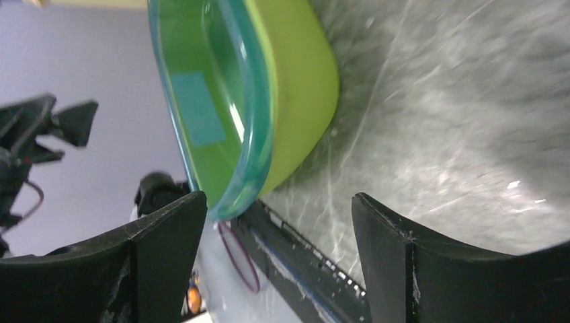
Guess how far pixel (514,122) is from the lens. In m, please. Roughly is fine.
Roughly 0.15 m from the viewpoint.
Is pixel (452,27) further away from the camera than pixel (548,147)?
Yep
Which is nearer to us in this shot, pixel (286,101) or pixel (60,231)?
That would be pixel (286,101).
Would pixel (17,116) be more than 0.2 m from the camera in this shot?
Yep
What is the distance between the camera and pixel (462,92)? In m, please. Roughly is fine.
Its depth is about 0.16 m.
